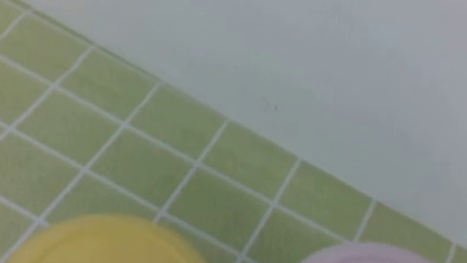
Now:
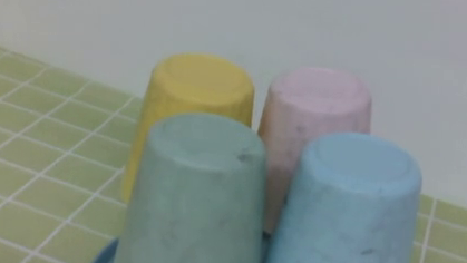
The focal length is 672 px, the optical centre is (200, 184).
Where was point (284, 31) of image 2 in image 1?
[330, 29]
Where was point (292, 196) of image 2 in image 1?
out of view
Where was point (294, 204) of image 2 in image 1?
out of view
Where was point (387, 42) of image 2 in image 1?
out of view
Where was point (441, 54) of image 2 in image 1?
out of view
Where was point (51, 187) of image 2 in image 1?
out of view
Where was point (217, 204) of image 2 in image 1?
out of view
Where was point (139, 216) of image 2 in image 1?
out of view
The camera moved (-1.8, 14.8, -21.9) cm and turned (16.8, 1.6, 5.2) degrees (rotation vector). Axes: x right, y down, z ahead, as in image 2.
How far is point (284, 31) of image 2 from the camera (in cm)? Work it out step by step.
In image 1: (330, 29)
Lens distortion: small
Without the rotation = (330, 29) rotated by (-16.8, -1.6, -5.2) degrees = (302, 219)
Disparity in y = 219 - 31 = 188 px
Pixels from centre = 219 - 184 = 35 px
Depth = (focal length · move down - pixels from centre · move ahead) / disparity = (672 · 14.8 - 35 · (-21.9)) / 188 = (9945.6 - (-766.5)) / 188 = 10712.1 / 188 = 57.0 cm
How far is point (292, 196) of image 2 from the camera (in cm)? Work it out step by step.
In image 1: out of view, so can't triangulate
Estimated depth ≈ 32.6 cm
